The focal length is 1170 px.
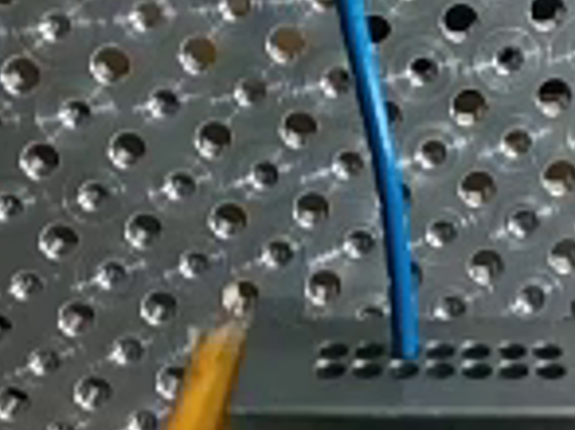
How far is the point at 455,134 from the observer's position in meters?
0.27

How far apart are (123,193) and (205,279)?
2.8cm

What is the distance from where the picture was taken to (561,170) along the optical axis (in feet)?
0.91

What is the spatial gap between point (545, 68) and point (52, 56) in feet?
0.37

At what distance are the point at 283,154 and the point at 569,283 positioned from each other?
0.08 m

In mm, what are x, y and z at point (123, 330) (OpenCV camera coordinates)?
(-40, 28, 294)

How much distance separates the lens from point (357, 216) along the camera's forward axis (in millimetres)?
281

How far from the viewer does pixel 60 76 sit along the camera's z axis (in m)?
0.28

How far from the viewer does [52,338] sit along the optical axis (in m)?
0.30

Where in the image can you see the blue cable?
(369,95)

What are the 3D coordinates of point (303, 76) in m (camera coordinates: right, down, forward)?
(0.004, -0.032, 0.271)

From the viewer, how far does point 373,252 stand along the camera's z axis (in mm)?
284

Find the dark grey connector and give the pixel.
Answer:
(443, 377)

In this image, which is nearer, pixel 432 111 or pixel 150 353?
pixel 432 111

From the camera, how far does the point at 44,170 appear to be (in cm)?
28.4

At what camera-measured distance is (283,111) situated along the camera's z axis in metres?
0.27

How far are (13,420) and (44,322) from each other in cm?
2.8
